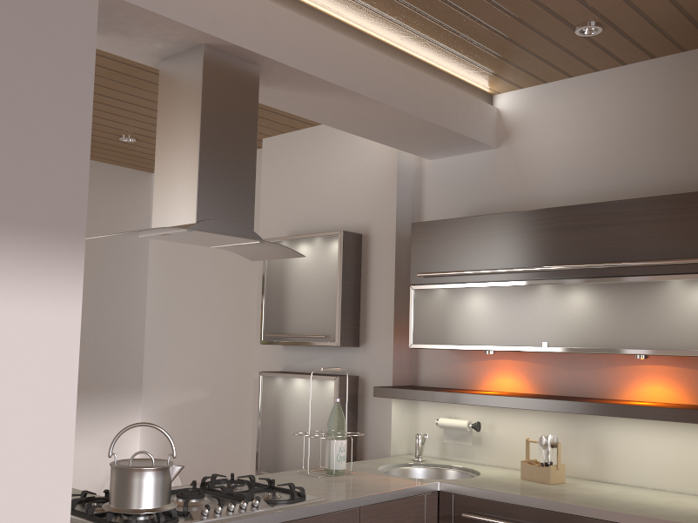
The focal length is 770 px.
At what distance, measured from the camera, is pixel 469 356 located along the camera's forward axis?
12.4 ft

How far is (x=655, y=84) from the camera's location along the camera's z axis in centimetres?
330

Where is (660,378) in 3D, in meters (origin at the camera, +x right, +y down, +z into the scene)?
(1.27, 0.48, 3.16)

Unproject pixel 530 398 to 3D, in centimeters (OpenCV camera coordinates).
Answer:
(75, 57, 320)

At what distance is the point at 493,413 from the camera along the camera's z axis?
365 centimetres

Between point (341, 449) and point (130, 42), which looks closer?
point (130, 42)

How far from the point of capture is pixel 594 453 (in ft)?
10.8

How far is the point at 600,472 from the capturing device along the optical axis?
3.28 m

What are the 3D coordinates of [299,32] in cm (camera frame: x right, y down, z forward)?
(-18, -82, 279)

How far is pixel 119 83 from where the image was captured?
3.79 meters

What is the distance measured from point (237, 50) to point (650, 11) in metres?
1.51

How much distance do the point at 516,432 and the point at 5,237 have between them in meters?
2.45

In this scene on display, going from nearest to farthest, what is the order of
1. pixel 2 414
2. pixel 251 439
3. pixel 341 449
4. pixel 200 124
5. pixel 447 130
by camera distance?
pixel 2 414
pixel 200 124
pixel 341 449
pixel 447 130
pixel 251 439

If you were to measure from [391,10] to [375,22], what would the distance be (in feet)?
0.40

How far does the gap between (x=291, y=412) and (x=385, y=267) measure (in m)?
0.93

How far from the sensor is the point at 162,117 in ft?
8.78

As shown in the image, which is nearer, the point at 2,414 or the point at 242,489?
the point at 2,414

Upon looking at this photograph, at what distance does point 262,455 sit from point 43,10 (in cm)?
279

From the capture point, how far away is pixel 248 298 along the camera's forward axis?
193 inches

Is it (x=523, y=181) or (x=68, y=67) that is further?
(x=523, y=181)

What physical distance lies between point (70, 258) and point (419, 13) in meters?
1.61

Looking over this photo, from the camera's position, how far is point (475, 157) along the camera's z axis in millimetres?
3864

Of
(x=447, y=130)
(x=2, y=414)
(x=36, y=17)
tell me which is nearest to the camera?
(x=2, y=414)
